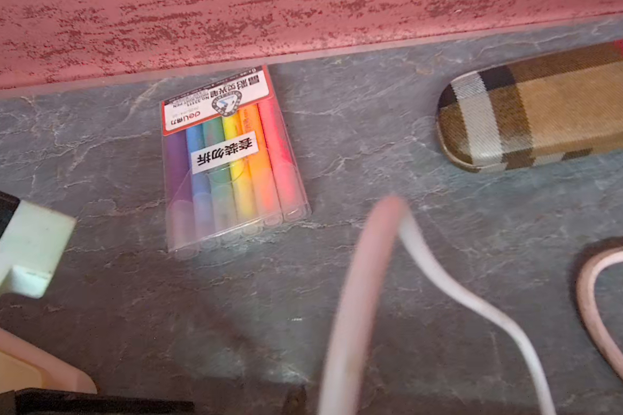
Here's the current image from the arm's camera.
Q1. From this vantage point, how far off is the marker pack located at (x=232, y=159)?
A1. 26.0cm

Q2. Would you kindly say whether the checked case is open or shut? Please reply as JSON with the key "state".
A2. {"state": "shut"}

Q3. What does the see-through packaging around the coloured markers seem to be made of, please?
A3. Clear plastic

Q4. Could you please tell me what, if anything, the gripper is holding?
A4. Nothing

